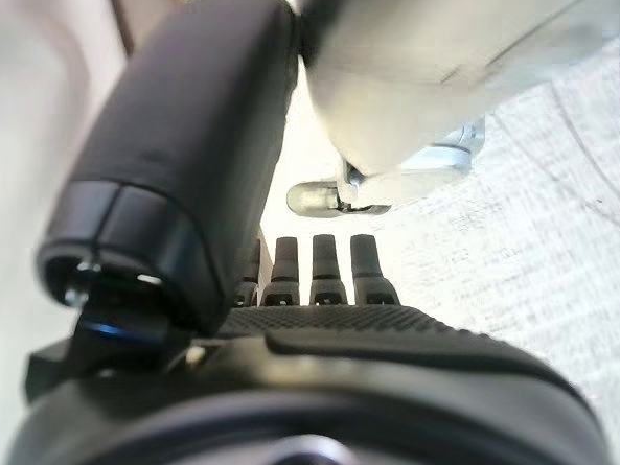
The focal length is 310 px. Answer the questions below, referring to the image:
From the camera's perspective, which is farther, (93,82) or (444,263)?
(444,263)

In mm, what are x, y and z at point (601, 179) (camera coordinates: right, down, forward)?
(478, -88, 570)

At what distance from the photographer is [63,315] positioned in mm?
264

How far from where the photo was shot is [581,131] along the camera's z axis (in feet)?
1.874

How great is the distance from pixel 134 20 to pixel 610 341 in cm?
92.7

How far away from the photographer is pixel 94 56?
0.384 meters

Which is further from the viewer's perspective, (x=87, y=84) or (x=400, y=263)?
(x=400, y=263)

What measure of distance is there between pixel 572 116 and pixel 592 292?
0.966 ft

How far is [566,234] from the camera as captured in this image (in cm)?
57.6

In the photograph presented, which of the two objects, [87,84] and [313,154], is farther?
[313,154]

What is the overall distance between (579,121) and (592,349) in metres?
0.380

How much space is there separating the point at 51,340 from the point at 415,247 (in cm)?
54.5

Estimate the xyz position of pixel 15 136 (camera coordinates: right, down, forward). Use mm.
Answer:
(-283, -93, 273)

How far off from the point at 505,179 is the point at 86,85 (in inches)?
25.70

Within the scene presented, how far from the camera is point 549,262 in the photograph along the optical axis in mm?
579

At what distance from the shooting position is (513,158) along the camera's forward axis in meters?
0.583

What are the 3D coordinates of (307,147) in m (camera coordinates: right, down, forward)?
(-0.005, -0.168, 0.623)

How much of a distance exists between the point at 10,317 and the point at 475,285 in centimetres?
64.2

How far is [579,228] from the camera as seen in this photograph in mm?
574

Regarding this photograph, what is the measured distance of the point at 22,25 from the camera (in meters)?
0.303

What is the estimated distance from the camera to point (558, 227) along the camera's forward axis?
0.577m
